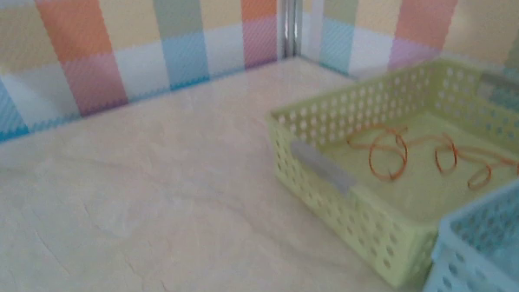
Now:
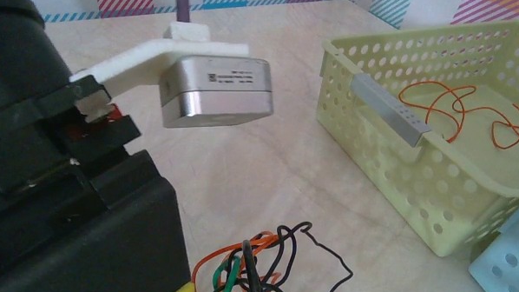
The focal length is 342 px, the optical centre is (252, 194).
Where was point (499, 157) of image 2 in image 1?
[443, 181]
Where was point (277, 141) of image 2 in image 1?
[242, 205]
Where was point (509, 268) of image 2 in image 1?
[447, 289]
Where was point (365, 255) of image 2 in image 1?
out of view
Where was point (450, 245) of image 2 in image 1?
[400, 276]
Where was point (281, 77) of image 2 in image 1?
[242, 143]
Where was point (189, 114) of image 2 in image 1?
moved
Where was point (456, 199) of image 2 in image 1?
[390, 237]
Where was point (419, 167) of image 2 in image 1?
[357, 213]
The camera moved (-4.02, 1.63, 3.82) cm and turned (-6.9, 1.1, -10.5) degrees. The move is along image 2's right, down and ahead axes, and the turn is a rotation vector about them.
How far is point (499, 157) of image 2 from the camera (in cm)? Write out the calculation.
In image 1: (443, 181)
Lens distortion: small
Without the rotation = (443, 181) rotated by (6.9, -1.1, 10.5) degrees = (438, 174)
Shift in x = 438 - 499 = -61 px
Pixels from centre = 438 - 252 = 186 px
Depth = (focal length * move right - pixels from centre * move ahead) / shift = (342 * (-4.02) - 186 * 3.82) / (-61) = (-1374.84 - 710.52) / (-61) = -2085.36 / (-61) = 34.2 cm
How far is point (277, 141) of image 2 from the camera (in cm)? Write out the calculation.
In image 1: (242, 205)
Lens distortion: small
Without the rotation = (242, 205) rotated by (6.9, -1.1, 10.5) degrees = (237, 161)
Shift in x = 237 - 277 = -40 px
Pixels from centre = 237 - 252 = -15 px
Depth = (focal length * move right - pixels from centre * move ahead) / shift = (342 * (-4.02) - (-15) * 3.82) / (-40) = (-1374.84 - (-57.3)) / (-40) = -1317.54 / (-40) = 32.9 cm
